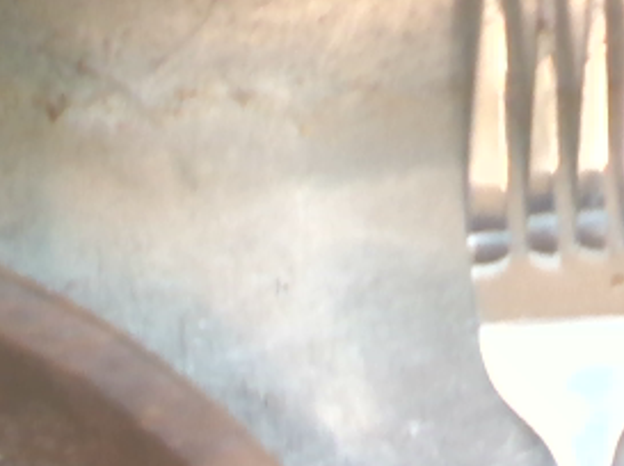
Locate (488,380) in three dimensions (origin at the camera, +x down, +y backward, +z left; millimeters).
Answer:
(20, -184, -24)

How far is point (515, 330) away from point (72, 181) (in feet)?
0.204

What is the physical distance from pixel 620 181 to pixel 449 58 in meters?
0.028

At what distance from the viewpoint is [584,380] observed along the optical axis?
0.183 meters

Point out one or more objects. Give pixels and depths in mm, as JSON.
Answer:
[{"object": "fork", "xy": [588, 387], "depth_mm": 183}]

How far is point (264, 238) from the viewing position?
18.7 cm

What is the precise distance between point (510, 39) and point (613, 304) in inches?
1.51

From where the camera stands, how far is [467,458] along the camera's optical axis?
18.4 cm

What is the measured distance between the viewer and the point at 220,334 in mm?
186

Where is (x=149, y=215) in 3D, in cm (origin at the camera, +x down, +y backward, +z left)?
(-0.2, -18.7, 2.2)

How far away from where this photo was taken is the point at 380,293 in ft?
0.610

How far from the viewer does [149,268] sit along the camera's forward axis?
0.187m

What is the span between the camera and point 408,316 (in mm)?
186

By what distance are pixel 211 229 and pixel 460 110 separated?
37mm

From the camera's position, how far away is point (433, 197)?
18.7 centimetres
